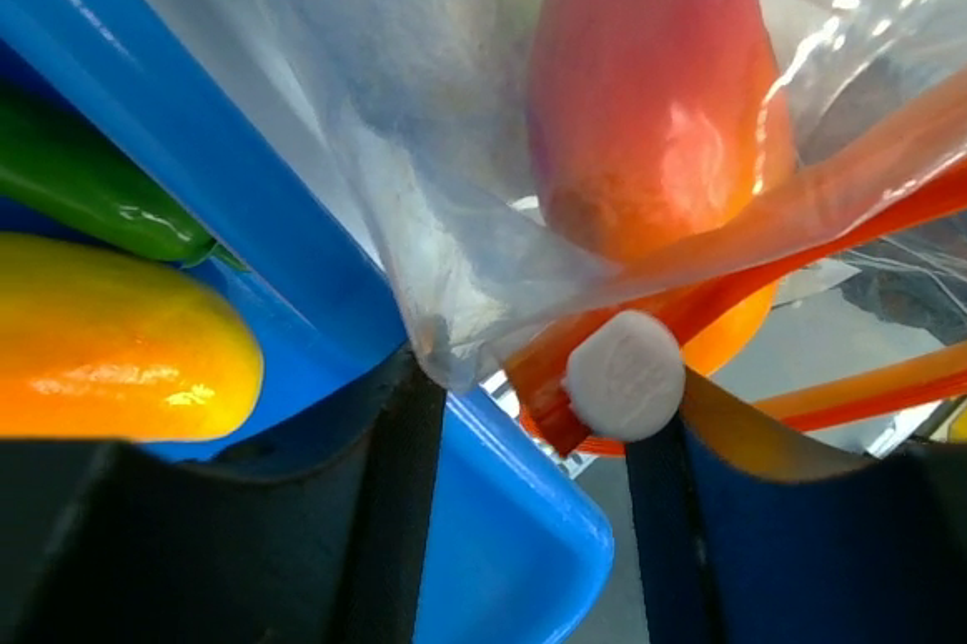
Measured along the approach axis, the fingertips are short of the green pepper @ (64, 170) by 5 cm.
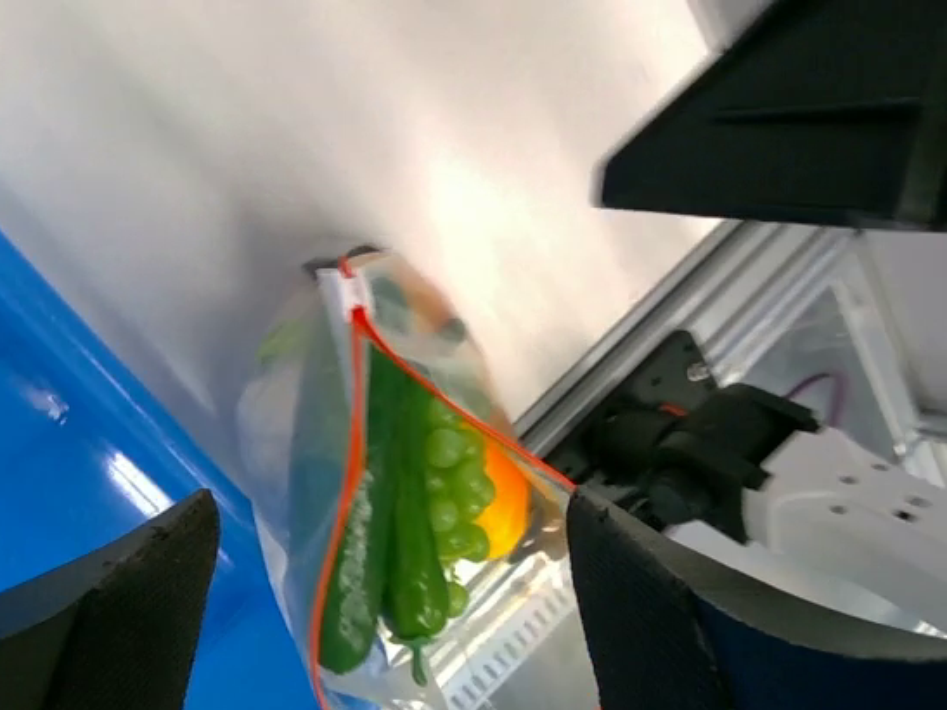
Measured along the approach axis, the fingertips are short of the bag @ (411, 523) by 8 cm.
